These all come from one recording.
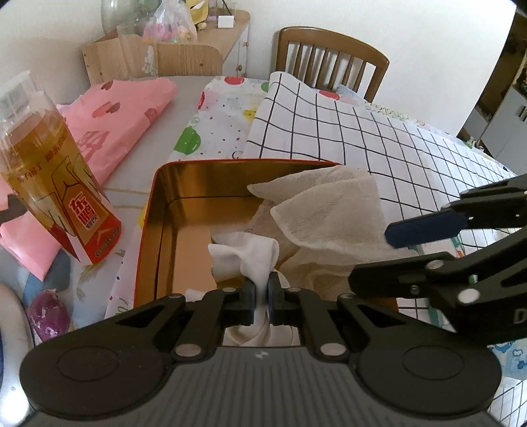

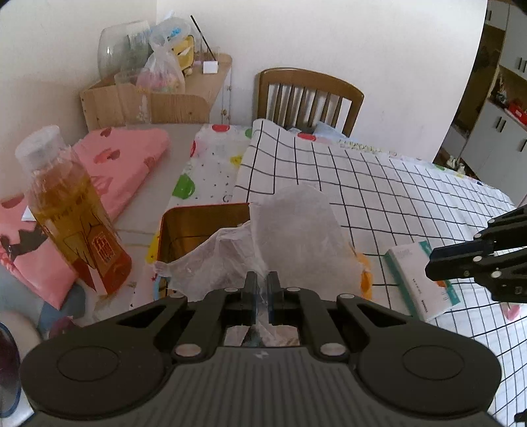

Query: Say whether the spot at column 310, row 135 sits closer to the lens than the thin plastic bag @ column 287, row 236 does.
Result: no
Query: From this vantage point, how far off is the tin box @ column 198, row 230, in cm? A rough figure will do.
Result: 28 cm
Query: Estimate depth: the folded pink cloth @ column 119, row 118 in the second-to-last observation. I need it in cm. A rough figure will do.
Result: 30 cm
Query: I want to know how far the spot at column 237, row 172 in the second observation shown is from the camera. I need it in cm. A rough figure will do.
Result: 40 cm
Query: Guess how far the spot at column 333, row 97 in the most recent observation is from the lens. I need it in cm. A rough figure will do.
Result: 96 cm
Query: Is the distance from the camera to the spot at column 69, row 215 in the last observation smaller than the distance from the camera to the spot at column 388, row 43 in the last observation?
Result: yes
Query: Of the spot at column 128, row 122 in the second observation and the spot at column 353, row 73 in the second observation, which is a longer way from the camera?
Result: the spot at column 353, row 73 in the second observation
